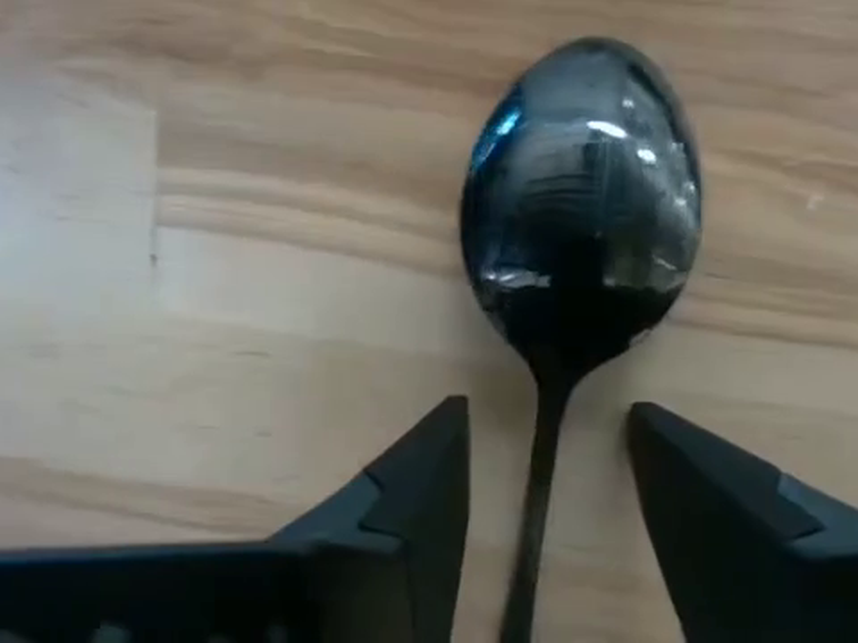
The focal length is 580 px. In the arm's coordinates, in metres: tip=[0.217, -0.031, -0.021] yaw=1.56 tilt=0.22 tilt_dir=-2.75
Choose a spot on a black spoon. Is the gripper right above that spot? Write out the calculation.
Black spoon: at (581, 179)
Going straight down, the gripper lands at: (567, 420)
Error right in the image ≈ 0.001 m
Error up in the image ≈ 0.043 m
Image right, in the arm's axes = (cos(yaw), sin(yaw)) = (cos(1.56), sin(1.56)) = (0.011, 1.000)
Image up, in the arm's axes = (-sin(yaw), cos(yaw)) = (-1.000, 0.011)
Move = error right × image right + error up × image up = 0.001 × (0.011, 1.000) + 0.043 × (-1.000, 0.011) = (-0.043, 0.001) m
Target = tip + move = (0.217, -0.031) + (-0.043, 0.001) = (0.174, -0.030) m
Length of the move = √((-0.043)² + 0.001²) = 0.043 m
Lined up (within 0.02 m)? 0.043 ≥ 0.02, so no
